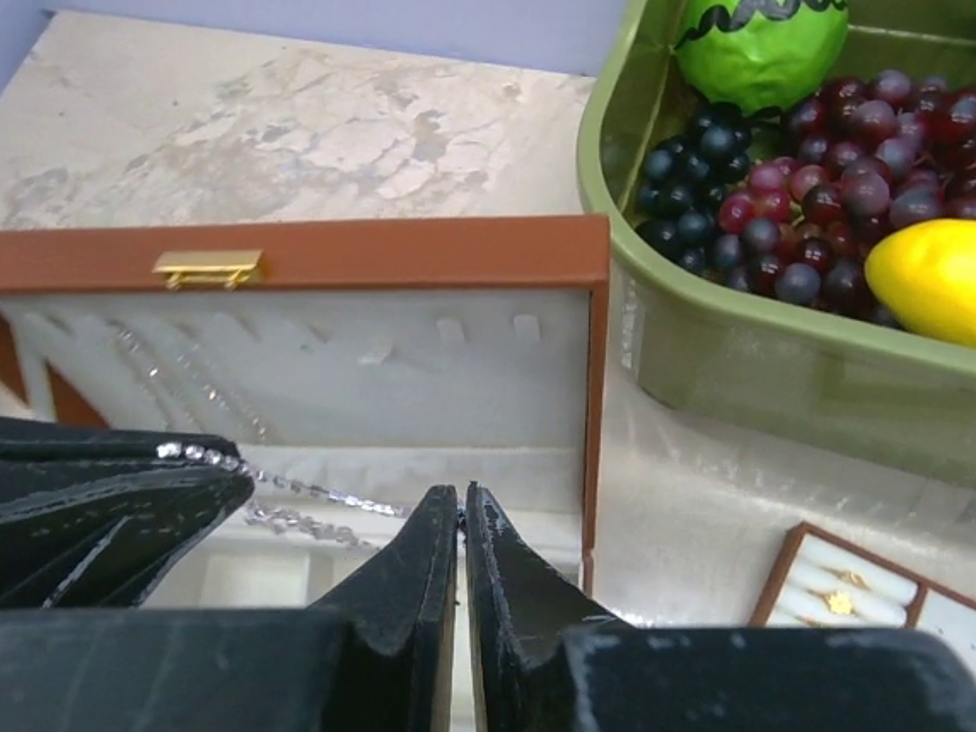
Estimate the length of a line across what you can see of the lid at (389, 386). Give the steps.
Actual span ~ 23.0 cm
Edges: (9, 386), (601, 386)
Apparent span = 601 - 9 = 592 px
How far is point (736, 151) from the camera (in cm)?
35.3
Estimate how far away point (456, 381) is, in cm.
24.9
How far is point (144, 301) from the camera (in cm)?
23.1
